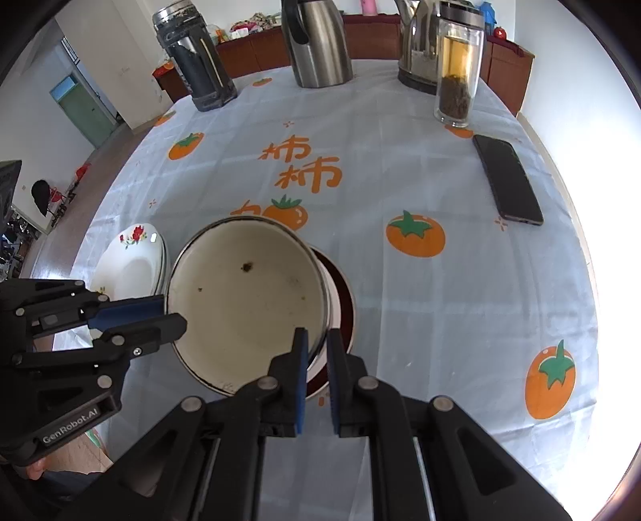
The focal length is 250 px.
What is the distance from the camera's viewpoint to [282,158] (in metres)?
0.33

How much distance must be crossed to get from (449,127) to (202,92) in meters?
0.55

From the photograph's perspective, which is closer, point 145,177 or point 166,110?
point 145,177

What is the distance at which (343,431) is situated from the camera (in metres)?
0.07

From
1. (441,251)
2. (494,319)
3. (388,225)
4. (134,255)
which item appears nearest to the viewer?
(494,319)

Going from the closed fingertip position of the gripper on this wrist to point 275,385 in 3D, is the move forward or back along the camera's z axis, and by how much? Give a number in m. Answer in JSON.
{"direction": "back", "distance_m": 0.050}

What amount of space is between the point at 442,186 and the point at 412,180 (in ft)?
0.13

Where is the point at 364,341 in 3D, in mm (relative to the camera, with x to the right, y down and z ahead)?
(45, 59, 207)

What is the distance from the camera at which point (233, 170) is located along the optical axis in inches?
13.28

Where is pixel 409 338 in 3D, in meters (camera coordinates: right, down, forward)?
(0.084, 0.056, 0.200)

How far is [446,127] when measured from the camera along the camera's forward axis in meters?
0.30

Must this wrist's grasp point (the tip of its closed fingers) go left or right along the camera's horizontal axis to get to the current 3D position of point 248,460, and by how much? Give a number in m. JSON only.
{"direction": "left", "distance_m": 0.018}

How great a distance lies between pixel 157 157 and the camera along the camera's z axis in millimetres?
439

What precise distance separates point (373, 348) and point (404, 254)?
96mm

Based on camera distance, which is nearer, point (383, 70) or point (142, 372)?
point (142, 372)

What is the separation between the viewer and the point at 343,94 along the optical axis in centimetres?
38.0

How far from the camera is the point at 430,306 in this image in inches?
8.15

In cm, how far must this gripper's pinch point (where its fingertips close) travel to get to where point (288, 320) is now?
4.2

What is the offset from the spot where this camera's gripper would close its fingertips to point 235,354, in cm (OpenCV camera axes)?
(-5.6, 2.0, 3.1)

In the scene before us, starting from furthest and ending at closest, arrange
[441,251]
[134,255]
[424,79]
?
[424,79]
[134,255]
[441,251]

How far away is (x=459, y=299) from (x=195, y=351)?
0.23m

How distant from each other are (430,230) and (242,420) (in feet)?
0.80

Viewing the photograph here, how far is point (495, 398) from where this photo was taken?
158mm

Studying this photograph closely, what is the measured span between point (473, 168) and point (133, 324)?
38.9 cm

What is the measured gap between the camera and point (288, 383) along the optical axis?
84mm

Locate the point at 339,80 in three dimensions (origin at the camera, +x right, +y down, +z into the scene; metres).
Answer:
(0.054, -0.409, 0.397)
